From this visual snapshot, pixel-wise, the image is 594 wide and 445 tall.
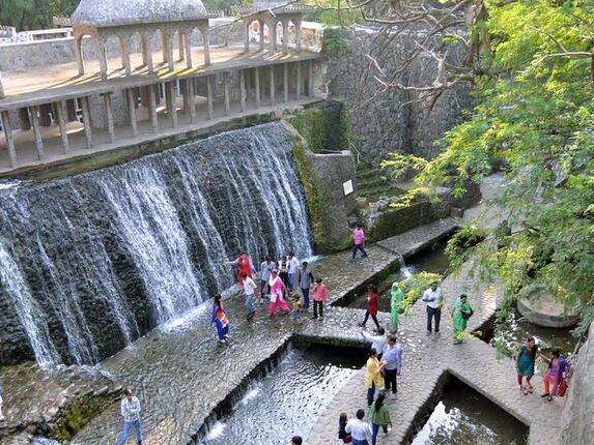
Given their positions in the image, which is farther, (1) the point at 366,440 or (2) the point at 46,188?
(2) the point at 46,188

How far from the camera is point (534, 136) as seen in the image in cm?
854

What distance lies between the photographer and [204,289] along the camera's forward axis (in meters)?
16.0

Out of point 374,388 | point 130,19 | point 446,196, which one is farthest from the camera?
point 446,196

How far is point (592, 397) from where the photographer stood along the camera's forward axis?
9095 millimetres

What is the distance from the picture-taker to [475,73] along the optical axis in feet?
35.0

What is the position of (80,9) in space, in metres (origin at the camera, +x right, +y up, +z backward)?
(-5.68, 5.58, -16.50)

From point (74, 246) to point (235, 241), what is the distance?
4.67m

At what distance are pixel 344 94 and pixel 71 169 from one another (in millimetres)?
10785

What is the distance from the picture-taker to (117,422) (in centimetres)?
1088

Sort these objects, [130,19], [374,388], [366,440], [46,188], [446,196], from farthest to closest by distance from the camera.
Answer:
1. [446,196]
2. [130,19]
3. [46,188]
4. [374,388]
5. [366,440]

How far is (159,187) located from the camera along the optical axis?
15853mm

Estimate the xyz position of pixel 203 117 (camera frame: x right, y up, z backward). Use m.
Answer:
(-2.93, 3.30, -19.76)

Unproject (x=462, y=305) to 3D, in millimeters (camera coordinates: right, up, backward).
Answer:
(3266, -1643, -12399)

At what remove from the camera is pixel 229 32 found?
25.9 meters

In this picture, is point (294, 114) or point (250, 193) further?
point (294, 114)

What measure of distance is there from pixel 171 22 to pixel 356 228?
25.5 ft

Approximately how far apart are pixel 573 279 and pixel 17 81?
15.6m

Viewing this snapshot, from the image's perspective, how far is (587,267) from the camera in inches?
287

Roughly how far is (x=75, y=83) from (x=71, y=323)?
705 centimetres

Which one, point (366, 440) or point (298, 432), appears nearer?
point (366, 440)

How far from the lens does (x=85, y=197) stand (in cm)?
1436

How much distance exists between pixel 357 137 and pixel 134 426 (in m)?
14.5
